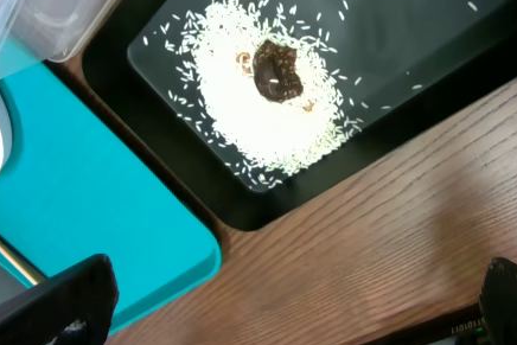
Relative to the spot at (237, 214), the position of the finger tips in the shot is lower.
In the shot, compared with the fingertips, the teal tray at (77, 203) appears higher.
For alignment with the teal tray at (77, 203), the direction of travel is left.
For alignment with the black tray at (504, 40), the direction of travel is right.
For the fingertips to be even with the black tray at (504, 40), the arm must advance 17 centimetres.
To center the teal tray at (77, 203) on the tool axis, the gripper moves 24 centimetres to the left and 16 centimetres down.
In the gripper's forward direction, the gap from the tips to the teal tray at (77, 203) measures 27 centimetres.
